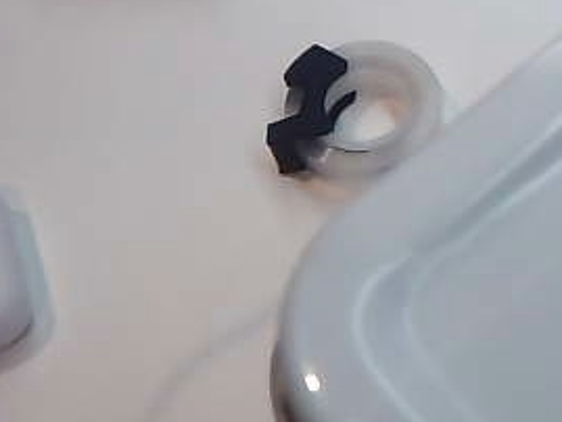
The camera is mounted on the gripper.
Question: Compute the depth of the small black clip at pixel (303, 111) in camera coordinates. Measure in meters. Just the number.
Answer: 0.288

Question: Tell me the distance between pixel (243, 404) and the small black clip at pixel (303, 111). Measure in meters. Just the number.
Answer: 0.087

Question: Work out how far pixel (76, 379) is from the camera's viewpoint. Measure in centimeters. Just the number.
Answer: 28.5

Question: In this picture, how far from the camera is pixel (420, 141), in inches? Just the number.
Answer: 11.0

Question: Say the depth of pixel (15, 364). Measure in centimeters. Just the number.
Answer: 29.3

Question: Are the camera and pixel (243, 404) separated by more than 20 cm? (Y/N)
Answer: Y

